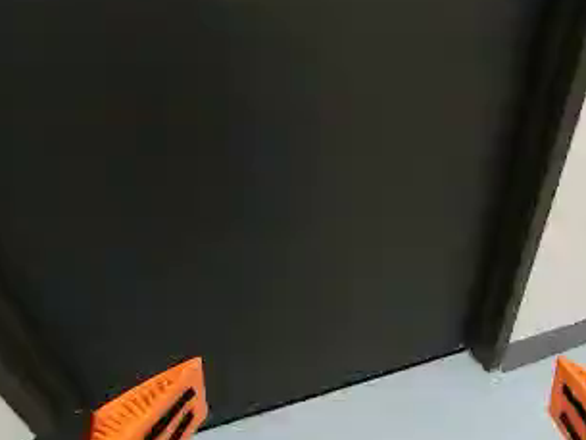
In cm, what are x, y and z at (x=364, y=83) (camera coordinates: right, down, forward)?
(11.1, -20.5, 71.1)

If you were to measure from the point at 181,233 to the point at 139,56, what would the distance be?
271 millimetres

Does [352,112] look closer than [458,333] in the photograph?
Yes

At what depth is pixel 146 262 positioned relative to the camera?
2.626 ft

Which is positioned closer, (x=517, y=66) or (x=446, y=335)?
(x=517, y=66)

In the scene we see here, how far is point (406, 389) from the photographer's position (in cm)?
106.3

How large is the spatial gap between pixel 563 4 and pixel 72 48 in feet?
2.230

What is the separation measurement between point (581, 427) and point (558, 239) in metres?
0.901

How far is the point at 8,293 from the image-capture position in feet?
2.525

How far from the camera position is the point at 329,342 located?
3.307ft

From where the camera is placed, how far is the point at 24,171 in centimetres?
68.9

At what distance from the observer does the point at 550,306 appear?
1.026 meters

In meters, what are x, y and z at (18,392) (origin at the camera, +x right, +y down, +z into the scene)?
(-0.436, 0.281, 0.790)

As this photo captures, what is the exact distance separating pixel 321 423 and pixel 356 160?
0.616 metres

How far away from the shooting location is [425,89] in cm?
73.4

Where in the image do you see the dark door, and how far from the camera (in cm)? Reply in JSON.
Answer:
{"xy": [198, 77], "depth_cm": 66.6}

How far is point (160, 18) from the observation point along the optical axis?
620mm

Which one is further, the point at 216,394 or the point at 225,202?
the point at 216,394
